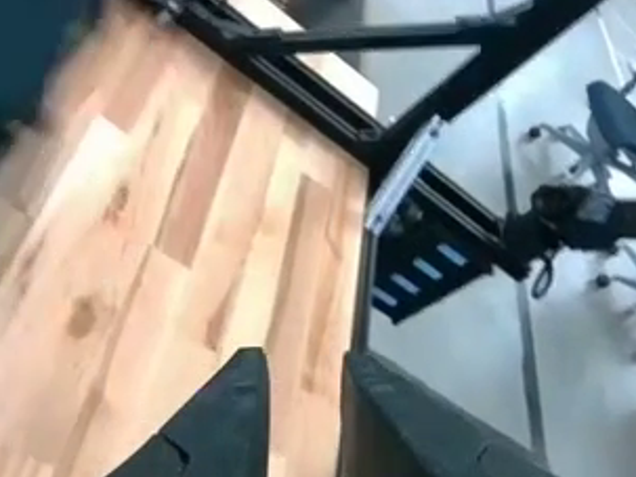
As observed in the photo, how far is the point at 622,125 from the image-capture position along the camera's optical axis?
386.6cm

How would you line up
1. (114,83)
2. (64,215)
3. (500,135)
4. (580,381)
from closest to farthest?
1. (64,215)
2. (114,83)
3. (580,381)
4. (500,135)

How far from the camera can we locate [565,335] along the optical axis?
3210mm

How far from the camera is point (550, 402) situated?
280.9 cm

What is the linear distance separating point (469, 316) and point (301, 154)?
6.833 ft

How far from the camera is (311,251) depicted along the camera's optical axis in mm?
715

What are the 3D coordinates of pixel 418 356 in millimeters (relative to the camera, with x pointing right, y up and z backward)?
(341, -407, -2378)

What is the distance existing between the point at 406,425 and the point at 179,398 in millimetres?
459

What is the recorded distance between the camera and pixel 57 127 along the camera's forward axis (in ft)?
1.862

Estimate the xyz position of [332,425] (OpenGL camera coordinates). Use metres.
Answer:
(0.012, -0.167, -0.605)

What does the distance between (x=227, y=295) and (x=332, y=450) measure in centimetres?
16.4

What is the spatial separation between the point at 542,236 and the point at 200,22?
527 mm

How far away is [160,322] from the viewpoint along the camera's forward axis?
0.537 m

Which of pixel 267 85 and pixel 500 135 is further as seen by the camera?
pixel 500 135

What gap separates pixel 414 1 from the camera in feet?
12.738

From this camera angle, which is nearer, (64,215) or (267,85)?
(64,215)

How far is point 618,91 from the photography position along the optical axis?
163.30 inches

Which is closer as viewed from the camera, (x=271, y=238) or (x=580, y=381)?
(x=271, y=238)

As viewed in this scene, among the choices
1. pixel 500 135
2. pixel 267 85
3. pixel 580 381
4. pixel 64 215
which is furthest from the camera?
pixel 500 135

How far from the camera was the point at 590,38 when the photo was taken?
18.779 feet

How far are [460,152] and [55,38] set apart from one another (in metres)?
3.169

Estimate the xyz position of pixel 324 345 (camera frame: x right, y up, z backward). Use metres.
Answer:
(0.004, -0.103, -0.656)

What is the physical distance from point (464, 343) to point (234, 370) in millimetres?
2609
